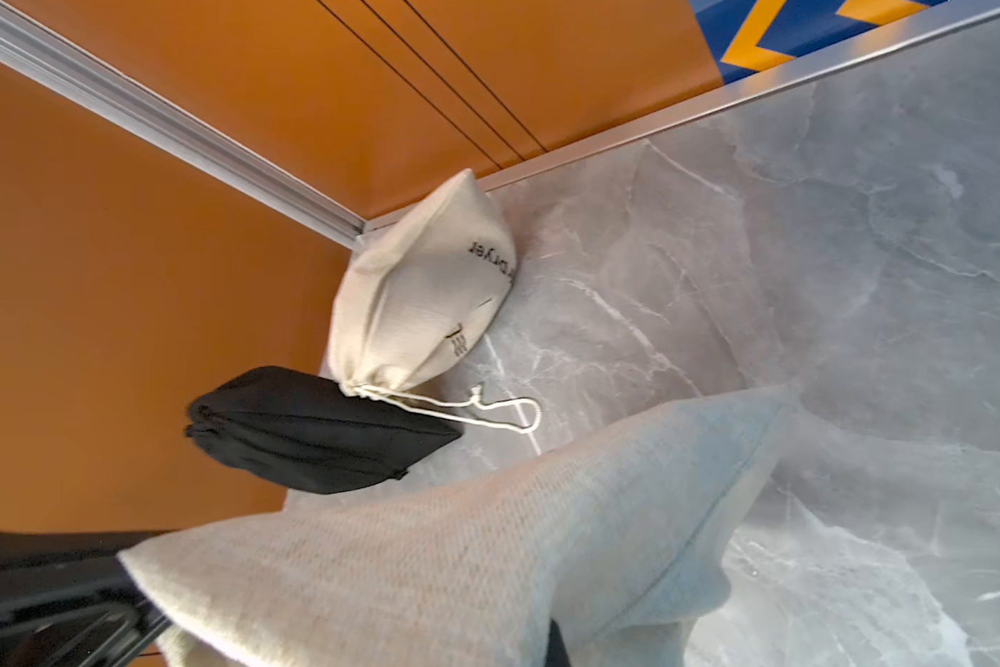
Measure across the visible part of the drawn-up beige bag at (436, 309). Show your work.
Actual size: about 16.4 cm
Edge pixels: (330, 326), (505, 299)
Size in pixels = sqrt((505 - 330)^2 + (326 - 299)^2) = 177 px
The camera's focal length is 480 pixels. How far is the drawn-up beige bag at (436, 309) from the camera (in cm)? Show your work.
Depth = focal length * actual size / size in pixels = 480 * 16.4 / 177 = 44.5 cm
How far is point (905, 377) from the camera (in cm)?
26.9
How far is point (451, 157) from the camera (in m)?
0.605
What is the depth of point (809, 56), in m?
0.370
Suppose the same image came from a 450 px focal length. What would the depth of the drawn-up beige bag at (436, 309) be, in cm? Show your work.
Depth = focal length * actual size / size in pixels = 450 * 16.4 / 177 = 41.7 cm
